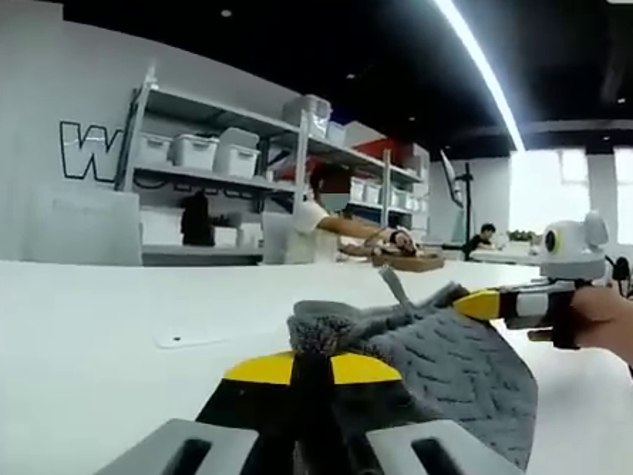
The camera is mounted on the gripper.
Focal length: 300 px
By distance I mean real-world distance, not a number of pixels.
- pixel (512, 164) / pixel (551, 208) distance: 3.6ft
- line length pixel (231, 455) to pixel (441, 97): 14.5ft
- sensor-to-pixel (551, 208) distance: 13.3ft
